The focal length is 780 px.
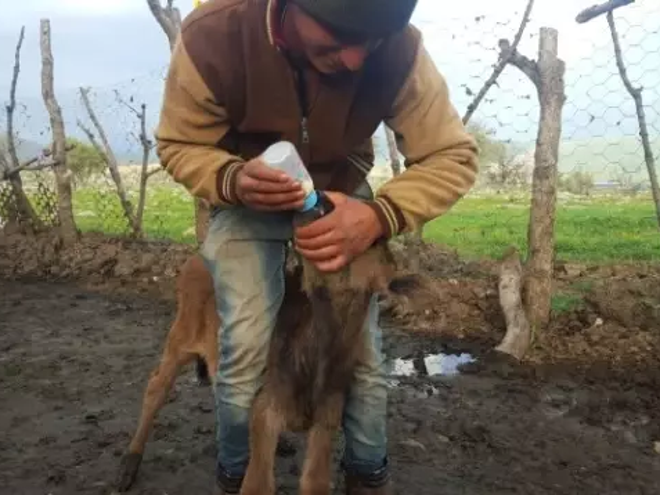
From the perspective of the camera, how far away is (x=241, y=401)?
301 centimetres

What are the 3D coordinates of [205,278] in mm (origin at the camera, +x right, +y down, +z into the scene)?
(-606, 151, 3774)

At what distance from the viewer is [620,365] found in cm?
577

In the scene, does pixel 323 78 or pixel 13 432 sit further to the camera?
pixel 13 432

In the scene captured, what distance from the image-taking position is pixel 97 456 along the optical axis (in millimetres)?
4303

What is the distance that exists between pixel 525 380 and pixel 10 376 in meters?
3.82

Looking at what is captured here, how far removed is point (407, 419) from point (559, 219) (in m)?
9.24

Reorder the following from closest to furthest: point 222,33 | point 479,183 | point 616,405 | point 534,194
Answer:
point 222,33, point 616,405, point 534,194, point 479,183

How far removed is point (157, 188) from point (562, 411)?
605 inches

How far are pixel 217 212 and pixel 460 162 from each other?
3.25ft

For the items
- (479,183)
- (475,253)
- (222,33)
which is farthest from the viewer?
(479,183)

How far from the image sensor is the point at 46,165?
10.0 metres

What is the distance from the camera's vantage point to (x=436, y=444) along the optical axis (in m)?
4.49

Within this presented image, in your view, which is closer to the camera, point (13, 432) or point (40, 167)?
point (13, 432)

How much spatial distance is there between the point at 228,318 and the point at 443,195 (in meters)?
0.95

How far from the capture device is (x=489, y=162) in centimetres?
1508

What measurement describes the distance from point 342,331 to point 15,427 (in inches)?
115

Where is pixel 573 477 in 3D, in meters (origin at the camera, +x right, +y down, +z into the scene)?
(1.28, 1.21, 4.12)

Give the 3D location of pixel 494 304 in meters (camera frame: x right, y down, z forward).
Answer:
(1.44, 0.50, 6.83)

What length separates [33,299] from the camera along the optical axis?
27.5 ft

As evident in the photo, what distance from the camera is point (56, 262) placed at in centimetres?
968

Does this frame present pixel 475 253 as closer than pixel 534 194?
No

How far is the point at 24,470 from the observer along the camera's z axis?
4.14 m
